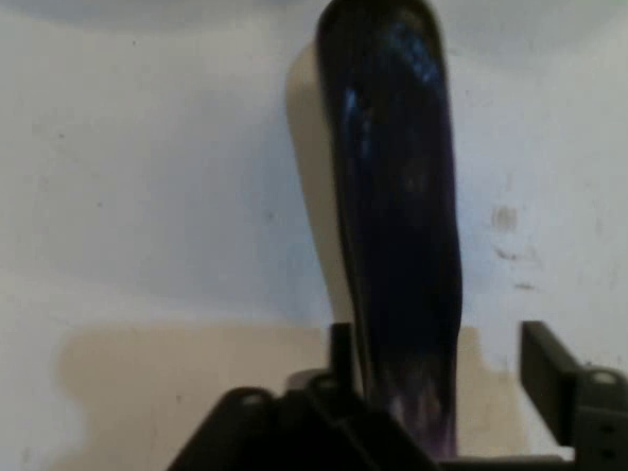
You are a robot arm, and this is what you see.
Next, the distance between the spot at pixel (595, 188) and the spot at pixel (216, 89). (Unit: metres)
0.145 m
Need depth of the spot at pixel (565, 344) from the camera. (Unit: metres)
0.233 m
Let me know whether the spot at pixel (216, 89) is farther from the camera than 0.12 m. Answer yes or no.
Yes
I'd like the distance from the camera to the spot at pixel (231, 294). (Unit: metres)
0.233 m
What is the distance between the camera and the spot at pixel (170, 141)? (Unit: metres)
0.237 m
Compute the depth of the spot at pixel (31, 296) in camera coordinates. (Unit: metres)
0.233 m
